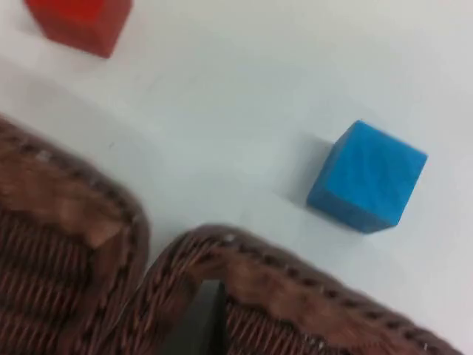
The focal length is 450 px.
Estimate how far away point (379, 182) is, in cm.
26.8
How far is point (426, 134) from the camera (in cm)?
32.7
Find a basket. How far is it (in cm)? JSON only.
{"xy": [75, 231], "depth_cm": 27.0}
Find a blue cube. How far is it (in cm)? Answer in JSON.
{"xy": [363, 186], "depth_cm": 26.7}
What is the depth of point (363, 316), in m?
0.234
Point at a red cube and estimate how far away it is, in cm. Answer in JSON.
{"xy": [86, 25], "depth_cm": 28.3}
